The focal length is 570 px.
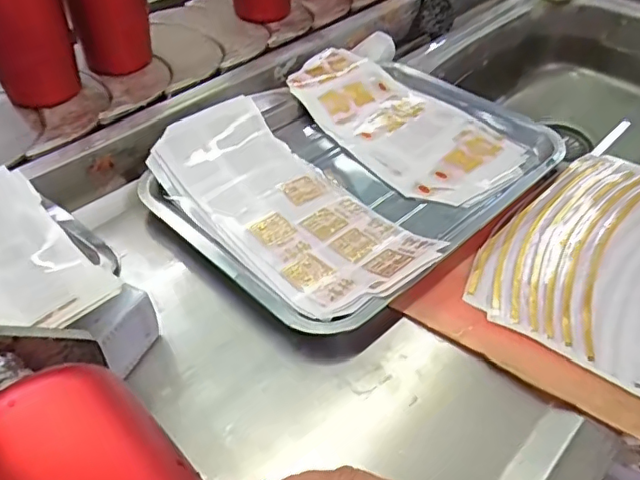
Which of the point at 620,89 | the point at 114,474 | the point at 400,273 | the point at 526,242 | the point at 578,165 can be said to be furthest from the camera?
the point at 620,89

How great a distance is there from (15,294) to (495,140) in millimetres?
459

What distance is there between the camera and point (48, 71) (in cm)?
57.6

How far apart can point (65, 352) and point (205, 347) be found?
13.1cm

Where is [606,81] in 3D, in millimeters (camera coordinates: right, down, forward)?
(433, -239, 856)

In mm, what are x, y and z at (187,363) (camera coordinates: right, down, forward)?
(-93, 86, 398)

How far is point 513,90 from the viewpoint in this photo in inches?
37.52

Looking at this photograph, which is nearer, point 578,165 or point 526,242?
point 526,242

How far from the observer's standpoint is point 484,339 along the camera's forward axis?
40.2cm

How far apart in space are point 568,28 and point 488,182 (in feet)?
1.633

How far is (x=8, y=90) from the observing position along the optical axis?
1.889 feet

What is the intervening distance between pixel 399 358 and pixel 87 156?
13.09 inches

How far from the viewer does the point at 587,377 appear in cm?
37.6

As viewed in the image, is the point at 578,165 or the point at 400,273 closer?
the point at 400,273

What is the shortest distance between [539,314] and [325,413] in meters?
0.174

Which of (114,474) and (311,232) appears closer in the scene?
(114,474)

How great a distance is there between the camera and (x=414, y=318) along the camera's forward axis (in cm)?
42.4

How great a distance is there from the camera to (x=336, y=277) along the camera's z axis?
1.440 feet

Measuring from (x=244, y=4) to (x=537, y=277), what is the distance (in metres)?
0.526

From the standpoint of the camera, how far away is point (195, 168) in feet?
1.751

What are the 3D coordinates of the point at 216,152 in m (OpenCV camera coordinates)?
(-0.101, -0.085, 0.550)

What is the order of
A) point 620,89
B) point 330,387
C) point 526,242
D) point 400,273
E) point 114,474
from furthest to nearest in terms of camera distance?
point 620,89
point 526,242
point 400,273
point 330,387
point 114,474

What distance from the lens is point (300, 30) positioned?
0.711 m
